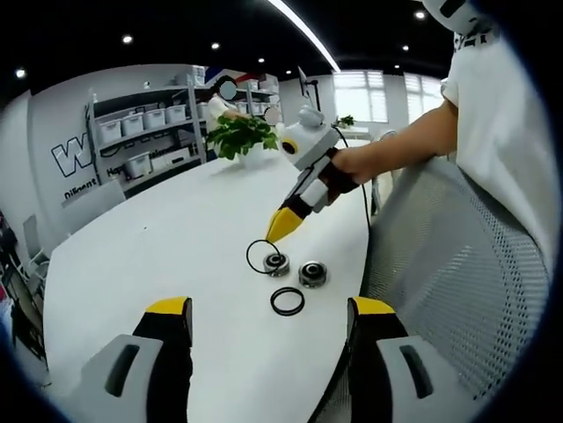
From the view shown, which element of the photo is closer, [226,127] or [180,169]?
[226,127]

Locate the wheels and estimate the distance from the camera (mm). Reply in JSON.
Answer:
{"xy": [276, 264], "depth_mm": 277}

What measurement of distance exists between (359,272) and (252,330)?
179mm

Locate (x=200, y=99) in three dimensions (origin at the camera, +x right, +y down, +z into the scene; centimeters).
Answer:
(-137.8, -207.8, 267.4)

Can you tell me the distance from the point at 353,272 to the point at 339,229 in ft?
0.408

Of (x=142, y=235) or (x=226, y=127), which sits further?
(x=226, y=127)

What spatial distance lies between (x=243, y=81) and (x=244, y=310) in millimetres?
4216

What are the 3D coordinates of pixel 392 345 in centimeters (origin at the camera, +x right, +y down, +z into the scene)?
(4.7, 5.3, 5.0)

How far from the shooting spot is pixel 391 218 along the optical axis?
0.305 metres

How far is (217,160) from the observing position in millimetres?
1359

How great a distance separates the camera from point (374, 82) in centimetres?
391.8

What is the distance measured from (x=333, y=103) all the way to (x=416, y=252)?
600.7 centimetres

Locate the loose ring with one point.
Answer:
[288,300]

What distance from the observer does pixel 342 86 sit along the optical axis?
14.609 feet

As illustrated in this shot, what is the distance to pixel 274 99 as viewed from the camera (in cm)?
430.1

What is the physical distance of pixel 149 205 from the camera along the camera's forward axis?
665 millimetres

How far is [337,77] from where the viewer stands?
4.372 metres

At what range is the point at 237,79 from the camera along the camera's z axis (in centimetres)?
348.1
